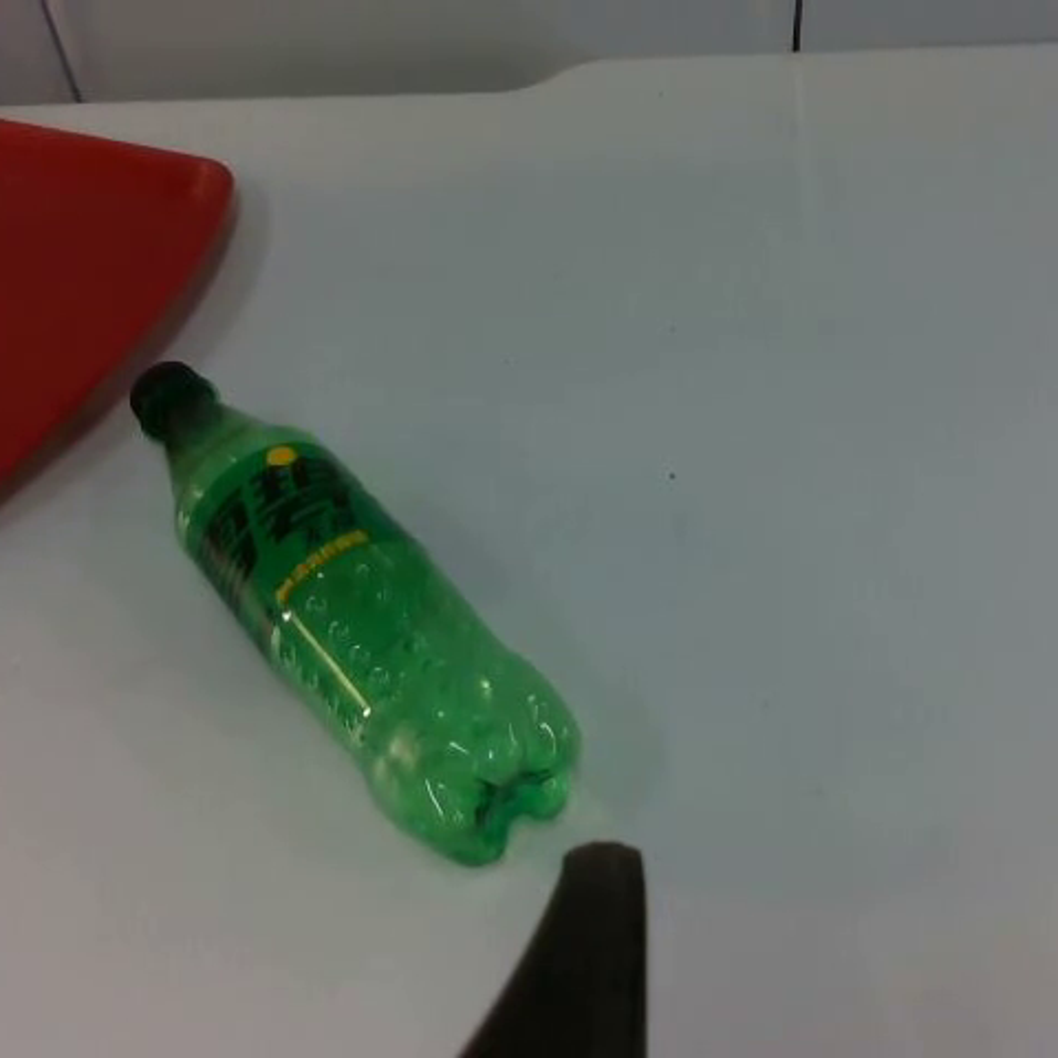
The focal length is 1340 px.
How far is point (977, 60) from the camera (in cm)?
70.9
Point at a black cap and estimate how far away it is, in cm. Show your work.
Position in the image: (168, 386)
Endpoints: (137, 418), (197, 373)
Size in pixels = sqrt((197 - 137)^2 + (418 - 373)^2) = 75 px
Physical size: about 2.9 cm
Distance = focal length * physical size / size in pixels = 1340 * 2.9 / 75 = 51.8 cm
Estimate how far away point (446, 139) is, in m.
0.686
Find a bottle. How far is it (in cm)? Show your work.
Position in the image: (461, 737)
Endpoints: (273, 664), (409, 538)
Size in pixels = sqrt((409 - 273)^2 + (664 - 538)^2) = 185 px
Physical size: about 6.1 cm
Distance = focal length * physical size / size in pixels = 1340 * 6.1 / 185 = 44.2 cm
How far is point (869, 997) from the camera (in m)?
0.394
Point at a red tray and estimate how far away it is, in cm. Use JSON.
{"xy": [49, 243], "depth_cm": 63.4}
